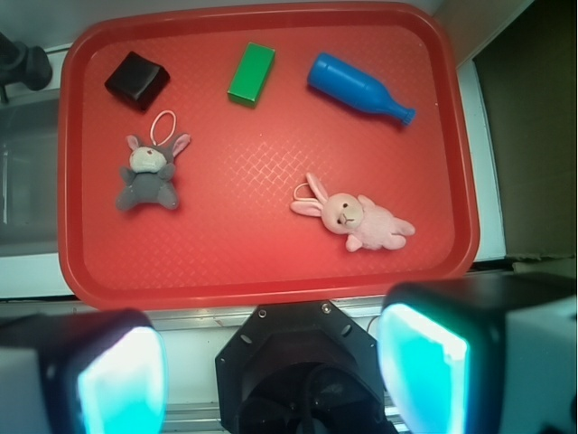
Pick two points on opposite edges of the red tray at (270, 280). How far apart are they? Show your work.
Physical size ≈ 42.0 cm
Edges: (59, 167), (466, 141)
Size in pixels = sqrt((466 - 59)^2 + (167 - 141)^2) = 408 px
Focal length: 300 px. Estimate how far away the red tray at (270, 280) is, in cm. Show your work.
Depth = focal length * physical size / size in pixels = 300 * 42.0 / 408 = 30.9 cm
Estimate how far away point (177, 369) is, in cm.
29.3
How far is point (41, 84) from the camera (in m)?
0.32
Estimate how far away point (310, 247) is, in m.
0.30
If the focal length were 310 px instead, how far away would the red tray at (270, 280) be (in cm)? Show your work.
Depth = focal length * physical size / size in pixels = 310 * 42.0 / 408 = 31.9 cm
